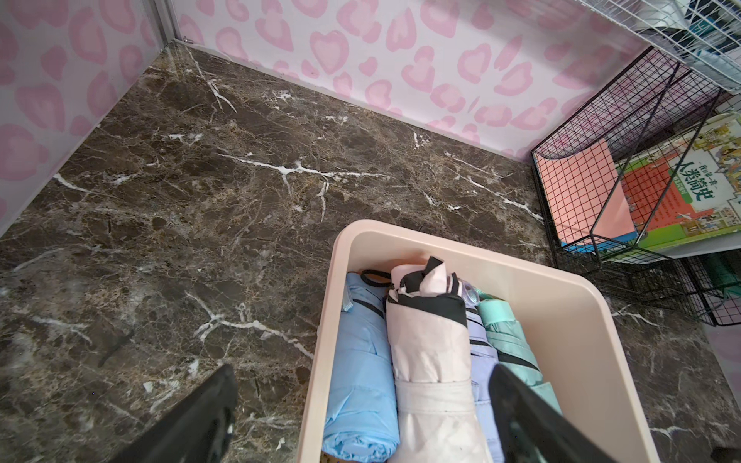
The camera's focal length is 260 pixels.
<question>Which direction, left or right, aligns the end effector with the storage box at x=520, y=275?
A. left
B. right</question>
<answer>B</answer>
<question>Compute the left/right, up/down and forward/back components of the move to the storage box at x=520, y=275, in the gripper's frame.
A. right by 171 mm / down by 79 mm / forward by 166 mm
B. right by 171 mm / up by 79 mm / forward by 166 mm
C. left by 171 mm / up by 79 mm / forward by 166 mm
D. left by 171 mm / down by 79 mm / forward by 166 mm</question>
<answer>A</answer>
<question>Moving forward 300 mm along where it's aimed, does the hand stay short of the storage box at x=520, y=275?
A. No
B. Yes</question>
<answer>A</answer>
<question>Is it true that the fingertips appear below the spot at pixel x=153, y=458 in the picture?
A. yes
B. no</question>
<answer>B</answer>
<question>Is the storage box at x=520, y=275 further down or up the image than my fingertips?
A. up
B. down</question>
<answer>A</answer>
